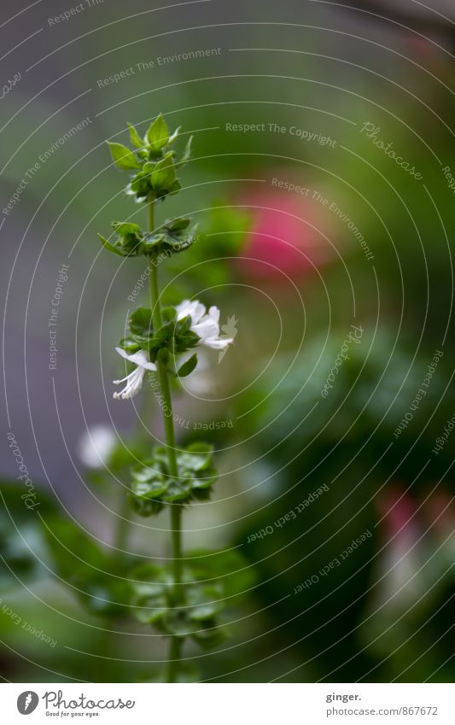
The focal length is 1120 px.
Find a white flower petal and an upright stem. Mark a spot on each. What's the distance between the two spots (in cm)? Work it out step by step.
White flower petal: at (204, 324), depth ≈ 24.0 cm
Upright stem: at (172, 459), depth ≈ 24.6 cm
Offset in the image plane ≈ 3.0 cm
Depth offset = 24.6 - 24.0 = 0.6 cm
Total distance = √(offset in the image plane² + depth offset²) = √(3.0² + 0.6²) = 3.1 cm
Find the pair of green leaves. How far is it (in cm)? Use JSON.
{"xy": [151, 241], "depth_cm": 23.0}
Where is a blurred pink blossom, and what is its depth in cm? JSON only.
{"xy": [283, 236], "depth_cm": 31.1}
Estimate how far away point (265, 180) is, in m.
0.314
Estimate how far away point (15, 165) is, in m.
0.303
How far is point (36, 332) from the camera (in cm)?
30.8
